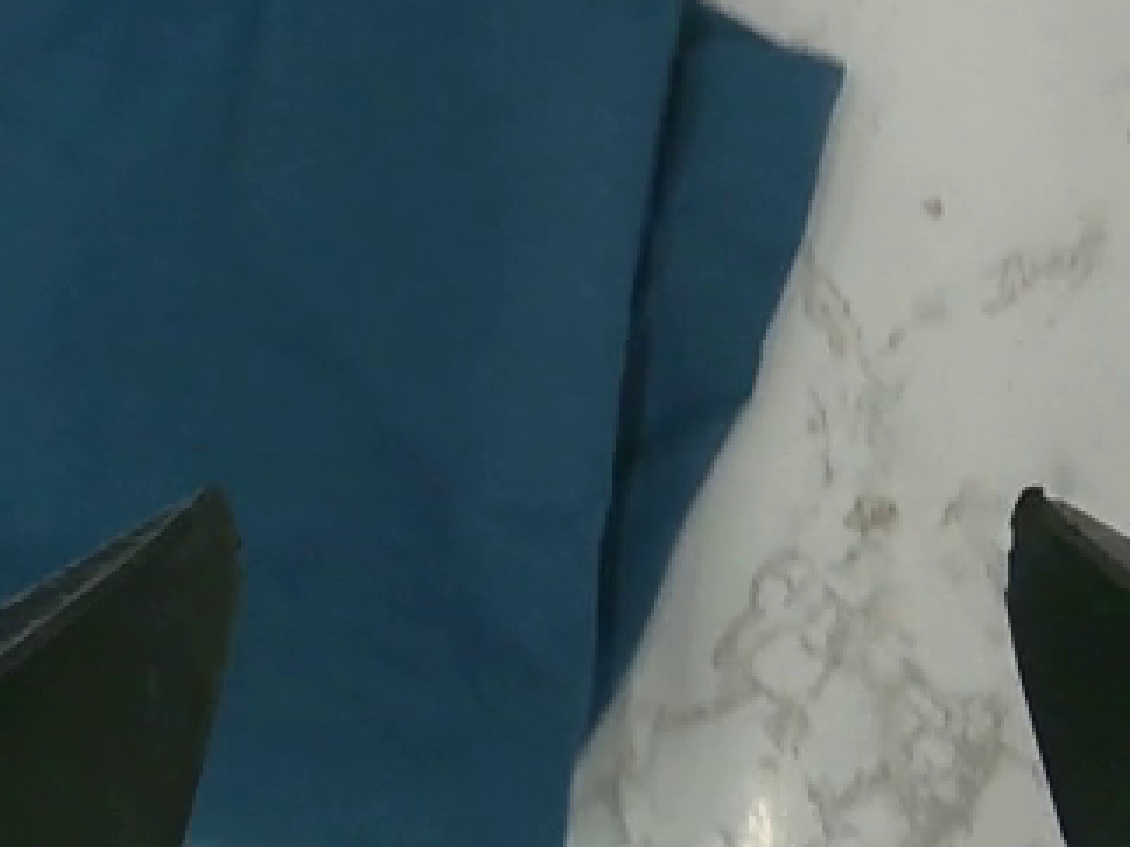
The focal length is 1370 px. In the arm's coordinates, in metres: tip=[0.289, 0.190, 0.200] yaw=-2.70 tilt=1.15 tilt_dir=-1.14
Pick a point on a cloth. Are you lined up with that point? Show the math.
Cloth: at (85, 145)
Where the gripper would land if lowered straight down: (605, 641)
Error right in the picture ~ -0.121 m
Error up in the picture ~ 0.113 m
Picture right, in the arm's axes = (cos(yaw), sin(yaw)) = (cos(-2.70), sin(-2.70)) = (-0.904, -0.427)
Picture up, in the arm's axes = (-sin(yaw), cos(yaw)) = (0.427, -0.904)
Move = error right * picture right + error up * picture up = -0.121 * (-0.904, -0.427) + 0.113 * (0.427, -0.904) = (0.158, -0.050) m
New position = tip + move = (0.289, 0.190) + (0.158, -0.050) = (0.447, 0.140) m
Length of the move = sqrt(0.158**2 + (-0.050)**2) = 0.166 m
Lined up (within 0.02 m)? 0.166 >= 0.02, so no
